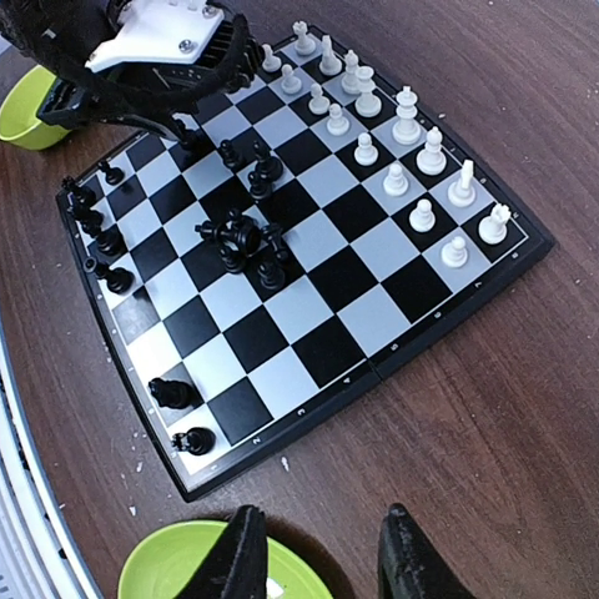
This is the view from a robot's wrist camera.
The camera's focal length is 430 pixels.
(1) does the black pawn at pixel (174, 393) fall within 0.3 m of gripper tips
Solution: yes
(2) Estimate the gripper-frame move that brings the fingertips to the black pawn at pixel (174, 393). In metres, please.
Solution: left: 0.085 m, down: 0.060 m, forward: 0.131 m
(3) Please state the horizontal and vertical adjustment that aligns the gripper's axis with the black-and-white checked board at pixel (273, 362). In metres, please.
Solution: left: 0.026 m, down: 0.048 m
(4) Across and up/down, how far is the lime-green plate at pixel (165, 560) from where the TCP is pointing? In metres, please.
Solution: left: 0.098 m, down: 0.161 m
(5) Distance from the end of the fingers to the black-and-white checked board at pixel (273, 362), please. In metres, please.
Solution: roughly 0.158 m
